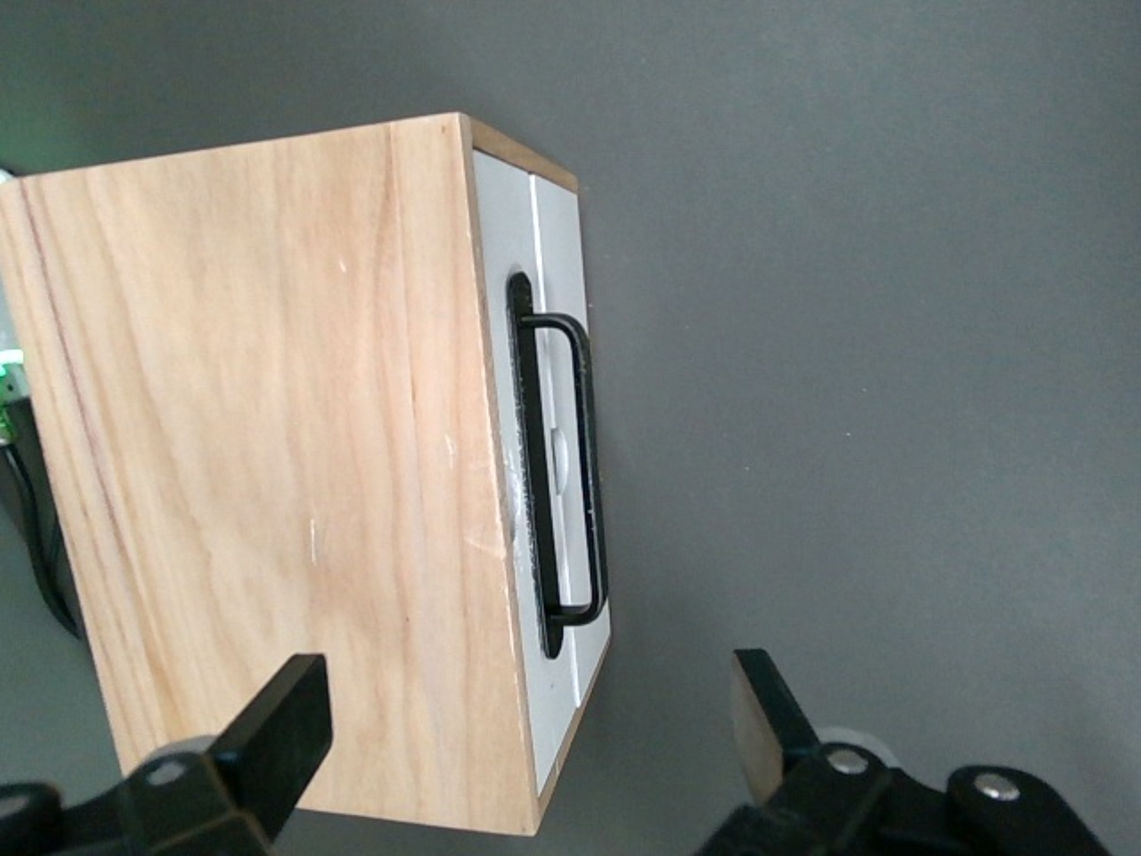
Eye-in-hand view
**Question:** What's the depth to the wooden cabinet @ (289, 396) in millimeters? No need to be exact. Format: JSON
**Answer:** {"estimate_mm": 323}

